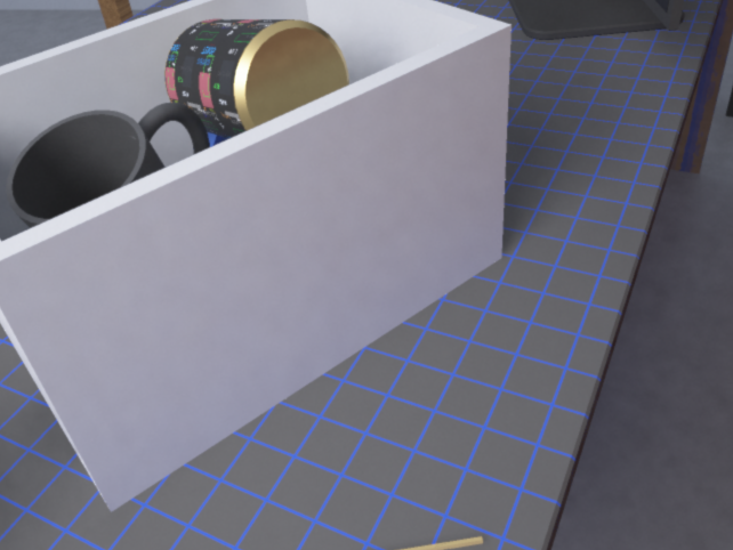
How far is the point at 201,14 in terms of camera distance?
1.592ft

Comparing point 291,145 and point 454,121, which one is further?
point 454,121

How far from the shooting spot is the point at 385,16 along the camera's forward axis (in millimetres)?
471

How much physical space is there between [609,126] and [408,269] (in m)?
0.292

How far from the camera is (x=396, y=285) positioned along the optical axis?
0.455 m

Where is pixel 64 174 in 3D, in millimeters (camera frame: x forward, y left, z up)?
(379, 160, 54)

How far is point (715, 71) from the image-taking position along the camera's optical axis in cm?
176.5

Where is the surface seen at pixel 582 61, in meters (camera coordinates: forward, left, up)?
(0.740, -0.219, 0.217)

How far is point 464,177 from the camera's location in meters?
0.446

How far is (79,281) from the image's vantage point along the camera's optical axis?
0.307 meters

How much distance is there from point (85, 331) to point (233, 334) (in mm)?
83

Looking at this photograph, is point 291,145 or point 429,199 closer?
point 291,145

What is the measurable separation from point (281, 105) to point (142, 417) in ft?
0.593

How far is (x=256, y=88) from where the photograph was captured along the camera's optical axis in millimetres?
383

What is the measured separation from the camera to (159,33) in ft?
1.550

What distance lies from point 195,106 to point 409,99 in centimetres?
13.5

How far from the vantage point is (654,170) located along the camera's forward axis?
583 millimetres

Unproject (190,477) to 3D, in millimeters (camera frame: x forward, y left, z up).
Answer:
(400, 97, -111)

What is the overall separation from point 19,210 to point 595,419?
4.071 ft

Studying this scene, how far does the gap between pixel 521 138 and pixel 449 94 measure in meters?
0.252
